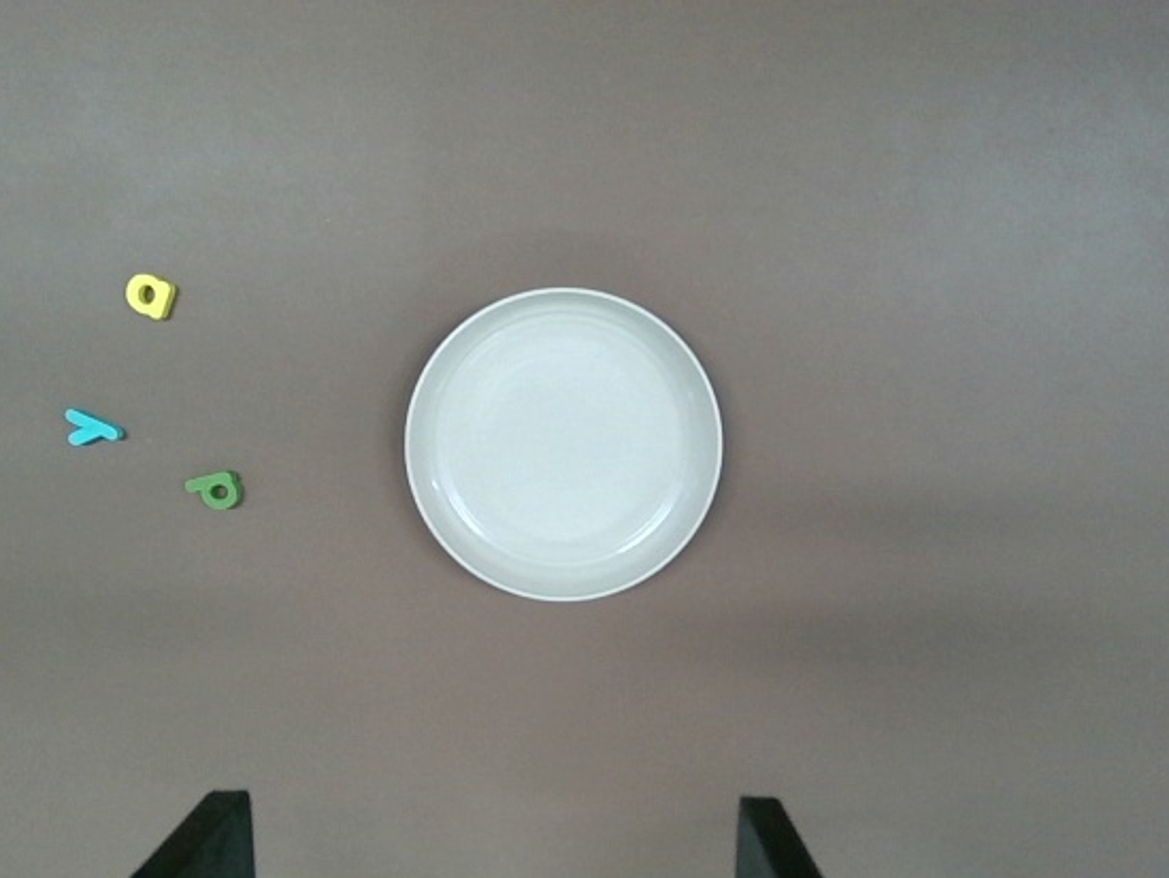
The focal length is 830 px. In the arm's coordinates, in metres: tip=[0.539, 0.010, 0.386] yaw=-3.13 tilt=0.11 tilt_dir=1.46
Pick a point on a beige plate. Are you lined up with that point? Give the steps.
Beige plate: pixel (563, 446)
Spot straight below the gripper: (541, 474)
Gap right in the image: about 0.014 m
Gap up in the image: about 0.018 m
Image right, in the arm's axes = (cos(yaw), sin(yaw)) = (cos(-3.13), sin(-3.13)) = (-1.000, -0.012)
Image up, in the arm's axes = (-sin(yaw), cos(yaw)) = (0.012, -1.000)
Move = gap right * image right + gap up * image up = 0.014 * (-1.000, -0.012) + 0.018 * (0.012, -1.000) = (-0.014, -0.018) m
Target = tip + move = (0.539, 0.010) + (-0.014, -0.018) = (0.525, -0.008) m
Distance to move = sqrt((-0.014)^2 + (-0.018)^2) = 0.023 m
Lined up (within 0.02 m)? 0.023 >= 0.02, so no
